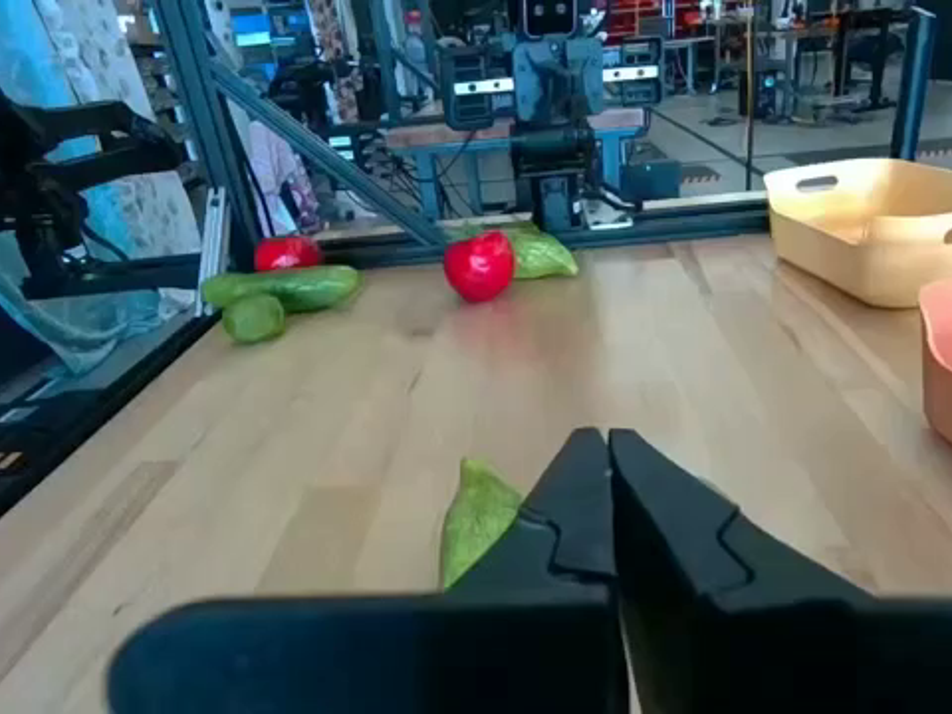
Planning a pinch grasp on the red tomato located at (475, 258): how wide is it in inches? 2.6 inches
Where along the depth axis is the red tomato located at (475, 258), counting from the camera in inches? 23.5 inches
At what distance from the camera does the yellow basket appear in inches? 18.6 inches
